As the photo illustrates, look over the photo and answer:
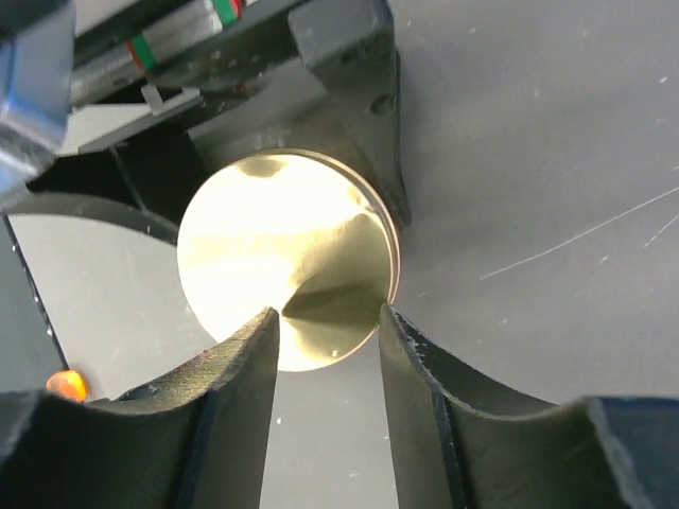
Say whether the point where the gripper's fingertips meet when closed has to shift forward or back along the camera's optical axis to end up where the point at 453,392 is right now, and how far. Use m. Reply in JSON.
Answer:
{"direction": "back", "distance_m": 0.073}

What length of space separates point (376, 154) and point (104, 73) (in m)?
0.089

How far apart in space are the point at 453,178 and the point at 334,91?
9.7 cm

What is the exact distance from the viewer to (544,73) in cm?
18.0

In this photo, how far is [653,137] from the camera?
0.579 feet

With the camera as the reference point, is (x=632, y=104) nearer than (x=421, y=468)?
No

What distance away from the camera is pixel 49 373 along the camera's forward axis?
0.272m

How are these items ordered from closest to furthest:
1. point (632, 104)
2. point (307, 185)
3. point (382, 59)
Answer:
point (382, 59) < point (307, 185) < point (632, 104)

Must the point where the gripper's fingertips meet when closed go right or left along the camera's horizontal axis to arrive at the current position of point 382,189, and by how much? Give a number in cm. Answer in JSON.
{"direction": "right", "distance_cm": 2.2}

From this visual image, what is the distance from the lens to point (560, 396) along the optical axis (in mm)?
210

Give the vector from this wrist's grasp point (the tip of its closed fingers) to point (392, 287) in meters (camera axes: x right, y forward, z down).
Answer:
(0.023, 0.000, -0.009)

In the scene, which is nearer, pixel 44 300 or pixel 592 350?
pixel 592 350

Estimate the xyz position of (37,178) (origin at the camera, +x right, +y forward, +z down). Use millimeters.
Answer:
(-91, 123, -24)

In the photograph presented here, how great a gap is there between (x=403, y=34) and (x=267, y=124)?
0.252 ft

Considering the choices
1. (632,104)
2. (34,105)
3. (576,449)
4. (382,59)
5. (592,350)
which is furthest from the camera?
(592,350)

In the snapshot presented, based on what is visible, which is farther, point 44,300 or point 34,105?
point 44,300

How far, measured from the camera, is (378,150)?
153mm

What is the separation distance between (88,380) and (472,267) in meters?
0.251

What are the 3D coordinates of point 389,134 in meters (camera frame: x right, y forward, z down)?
(0.018, 0.147, -0.044)

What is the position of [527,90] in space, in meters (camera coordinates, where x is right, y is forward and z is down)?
(0.083, 0.182, -0.074)

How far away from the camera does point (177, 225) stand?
175 millimetres

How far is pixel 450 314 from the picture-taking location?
0.212 meters

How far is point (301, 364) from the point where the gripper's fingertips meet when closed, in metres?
0.025

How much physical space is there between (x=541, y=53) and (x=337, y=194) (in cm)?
11.7

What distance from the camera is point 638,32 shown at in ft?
0.555

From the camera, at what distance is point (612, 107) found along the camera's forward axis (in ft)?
0.581

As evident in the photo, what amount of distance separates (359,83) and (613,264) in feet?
0.495
